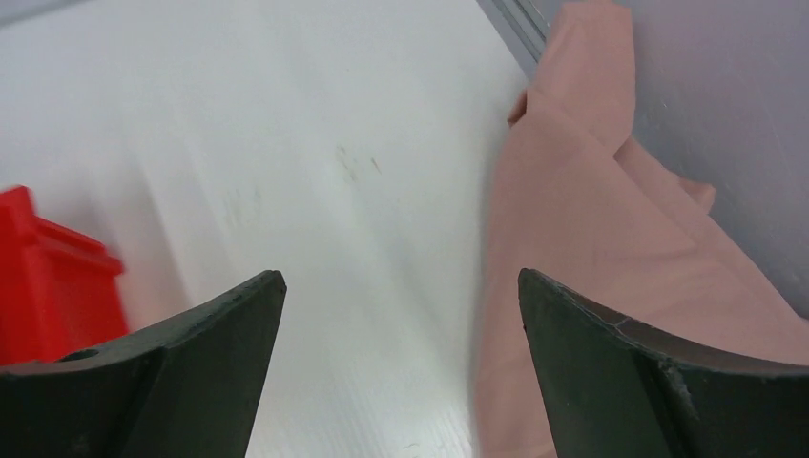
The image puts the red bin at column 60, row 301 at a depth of 212 millimeters.
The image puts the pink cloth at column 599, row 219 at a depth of 251 millimeters.
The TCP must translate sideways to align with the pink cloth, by 122 millimeters to the right.
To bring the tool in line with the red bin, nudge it left.
